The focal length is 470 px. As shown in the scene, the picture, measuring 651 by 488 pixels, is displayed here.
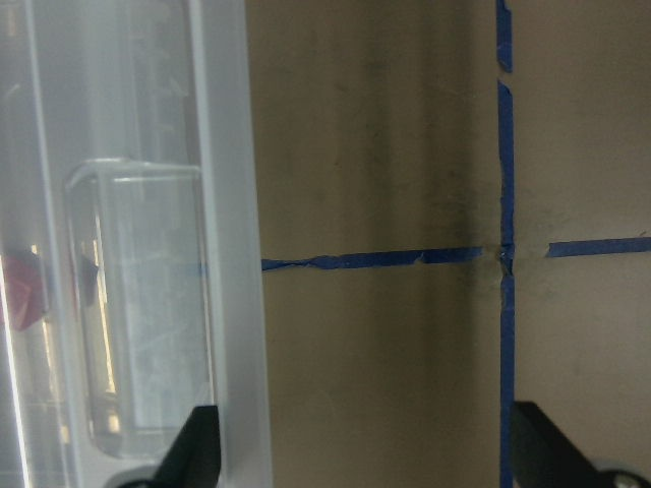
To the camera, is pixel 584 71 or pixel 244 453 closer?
pixel 244 453

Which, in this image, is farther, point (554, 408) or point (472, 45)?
point (554, 408)

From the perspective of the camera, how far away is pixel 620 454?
34.3 centimetres

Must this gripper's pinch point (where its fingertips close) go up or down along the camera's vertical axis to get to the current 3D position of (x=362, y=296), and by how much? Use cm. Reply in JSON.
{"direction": "up", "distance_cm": 2.2}

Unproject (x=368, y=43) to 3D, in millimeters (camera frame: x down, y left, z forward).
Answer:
(-128, -24, 303)

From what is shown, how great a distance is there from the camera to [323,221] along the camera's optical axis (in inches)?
12.44

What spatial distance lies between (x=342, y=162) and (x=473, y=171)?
0.088 m

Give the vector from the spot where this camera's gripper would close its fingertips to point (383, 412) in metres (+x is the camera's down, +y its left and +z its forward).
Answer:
(0.062, -0.026, 0.174)

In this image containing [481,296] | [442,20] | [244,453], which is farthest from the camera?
[481,296]

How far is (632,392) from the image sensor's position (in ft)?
1.107

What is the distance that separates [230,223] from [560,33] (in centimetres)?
25.0

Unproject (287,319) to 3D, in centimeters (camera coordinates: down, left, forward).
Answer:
(5.4, 3.0, 32.3)

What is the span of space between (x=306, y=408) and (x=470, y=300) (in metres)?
0.137

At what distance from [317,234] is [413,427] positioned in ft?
0.507

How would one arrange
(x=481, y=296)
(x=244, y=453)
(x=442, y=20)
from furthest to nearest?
(x=481, y=296) > (x=442, y=20) > (x=244, y=453)

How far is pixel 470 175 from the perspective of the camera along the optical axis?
0.315 metres

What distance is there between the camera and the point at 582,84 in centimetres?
31.0

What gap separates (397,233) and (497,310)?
0.294 ft

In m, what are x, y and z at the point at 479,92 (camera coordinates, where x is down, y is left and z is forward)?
(-0.098, -0.097, 0.309)

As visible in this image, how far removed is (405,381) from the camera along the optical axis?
0.331m

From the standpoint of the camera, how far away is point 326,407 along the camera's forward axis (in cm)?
33.2

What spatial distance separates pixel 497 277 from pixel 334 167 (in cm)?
13.5

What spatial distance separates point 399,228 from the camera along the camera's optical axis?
31.8 cm

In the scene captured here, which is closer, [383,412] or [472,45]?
[472,45]

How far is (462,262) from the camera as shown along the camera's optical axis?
0.322 meters

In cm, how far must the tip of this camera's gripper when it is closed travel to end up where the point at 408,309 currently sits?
17.1

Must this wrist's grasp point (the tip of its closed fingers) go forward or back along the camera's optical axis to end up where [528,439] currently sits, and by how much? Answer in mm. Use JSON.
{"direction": "back", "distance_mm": 28}
